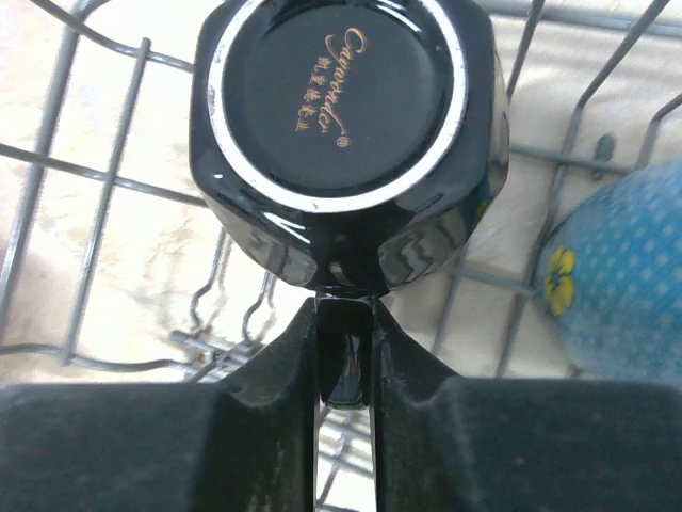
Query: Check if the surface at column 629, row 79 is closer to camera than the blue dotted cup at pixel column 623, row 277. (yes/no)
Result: No
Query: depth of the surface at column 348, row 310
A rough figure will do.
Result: Around 5 inches
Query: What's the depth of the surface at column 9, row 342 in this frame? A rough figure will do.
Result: Around 10 inches
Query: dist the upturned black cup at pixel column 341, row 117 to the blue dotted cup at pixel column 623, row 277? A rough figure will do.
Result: Around 3 inches
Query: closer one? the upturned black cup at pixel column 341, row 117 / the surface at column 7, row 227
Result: The upturned black cup at pixel column 341, row 117
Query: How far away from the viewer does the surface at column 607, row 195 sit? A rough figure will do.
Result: Around 5 inches
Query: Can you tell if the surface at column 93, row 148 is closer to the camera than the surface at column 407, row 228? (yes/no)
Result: No
